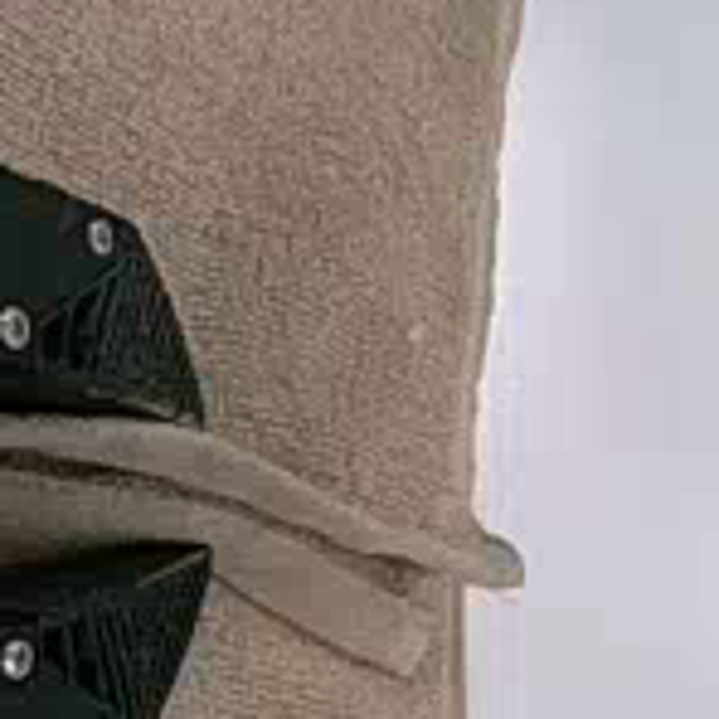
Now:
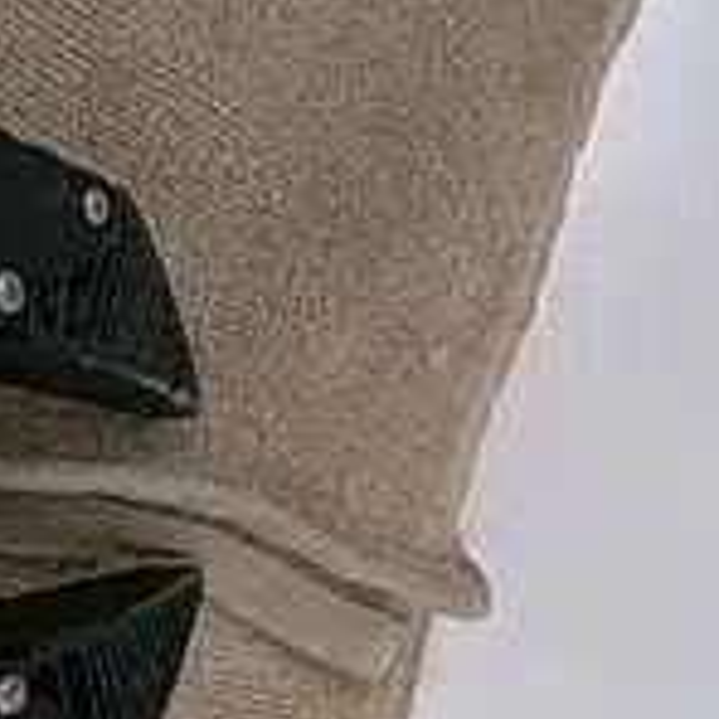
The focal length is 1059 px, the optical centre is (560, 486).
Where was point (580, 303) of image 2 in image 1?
[530, 350]
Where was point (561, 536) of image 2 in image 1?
[570, 583]
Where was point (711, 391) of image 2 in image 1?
[675, 423]
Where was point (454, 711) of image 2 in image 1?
out of view
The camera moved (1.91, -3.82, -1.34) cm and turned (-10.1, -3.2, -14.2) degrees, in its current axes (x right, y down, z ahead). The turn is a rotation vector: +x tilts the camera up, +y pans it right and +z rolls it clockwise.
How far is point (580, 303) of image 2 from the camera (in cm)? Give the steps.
Same point in image 1: (530, 350)
Lens distortion: small
With the camera's turn undone = (530, 350) rotated by (10.1, 3.2, 14.2) degrees = (648, 160)
Parallax in y = 160 - 303 = -143 px
Pixels from centre = 160 - 486 = -326 px
Depth = (focal length * move down - pixels from centre * move ahead) / parallax = (1059 * (-3.82) - (-326) * (-1.34)) / (-143) = (-4045.38 - 436.84) / (-143) = -4482.22 / (-143) = 31.3 cm
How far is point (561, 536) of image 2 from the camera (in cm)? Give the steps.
Same point in image 1: (570, 583)
Lens distortion: small
With the camera's turn undone = (570, 583) rotated by (10.1, 3.2, 14.2) degrees = (628, 405)
Parallax in y = 405 - 536 = -131 px
Pixels from centre = 405 - 486 = -81 px
Depth = (focal length * move down - pixels from centre * move ahead) / parallax = (1059 * (-3.82) - (-81) * (-1.34)) / (-131) = (-4045.38 - 108.54) / (-131) = -4153.92 / (-131) = 31.7 cm
